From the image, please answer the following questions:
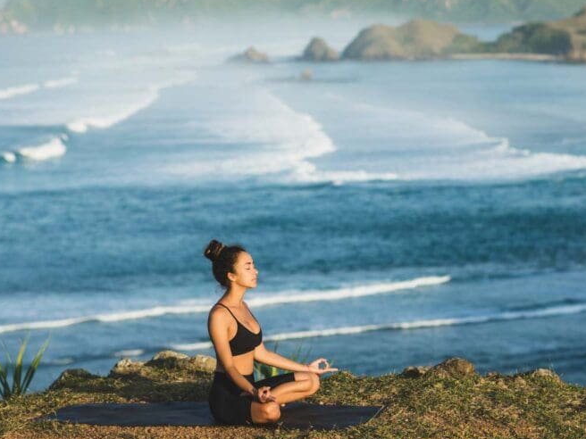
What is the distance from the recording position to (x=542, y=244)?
27888 mm

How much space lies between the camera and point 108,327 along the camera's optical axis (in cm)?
2026

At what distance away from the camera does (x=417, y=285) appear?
2367cm

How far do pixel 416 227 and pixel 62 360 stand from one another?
563 inches

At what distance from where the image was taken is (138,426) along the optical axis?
8316mm

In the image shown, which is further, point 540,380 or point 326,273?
point 326,273

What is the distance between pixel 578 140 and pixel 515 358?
3525 centimetres

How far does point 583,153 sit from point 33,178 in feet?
68.8

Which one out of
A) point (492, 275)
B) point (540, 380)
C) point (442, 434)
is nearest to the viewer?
point (442, 434)

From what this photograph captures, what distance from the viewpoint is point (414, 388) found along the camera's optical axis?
30.4ft

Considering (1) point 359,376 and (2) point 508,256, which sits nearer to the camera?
(1) point 359,376

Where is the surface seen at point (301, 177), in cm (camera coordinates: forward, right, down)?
(3947, 29, -143)

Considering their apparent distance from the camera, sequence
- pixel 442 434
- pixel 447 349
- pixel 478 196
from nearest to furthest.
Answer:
pixel 442 434
pixel 447 349
pixel 478 196

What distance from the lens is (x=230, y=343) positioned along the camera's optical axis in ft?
26.6

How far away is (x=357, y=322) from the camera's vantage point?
20153mm

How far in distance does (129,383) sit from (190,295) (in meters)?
13.0

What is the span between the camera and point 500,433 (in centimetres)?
807

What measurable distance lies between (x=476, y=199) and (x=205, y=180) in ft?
31.1

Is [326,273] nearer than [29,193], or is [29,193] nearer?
[326,273]

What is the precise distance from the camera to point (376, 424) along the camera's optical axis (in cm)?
818

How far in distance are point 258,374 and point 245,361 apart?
442 centimetres

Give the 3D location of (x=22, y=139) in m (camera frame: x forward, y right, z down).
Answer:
(51.74, -11.86, -3.51)

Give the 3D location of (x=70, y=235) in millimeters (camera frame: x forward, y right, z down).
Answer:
(30080, -5689, 399)
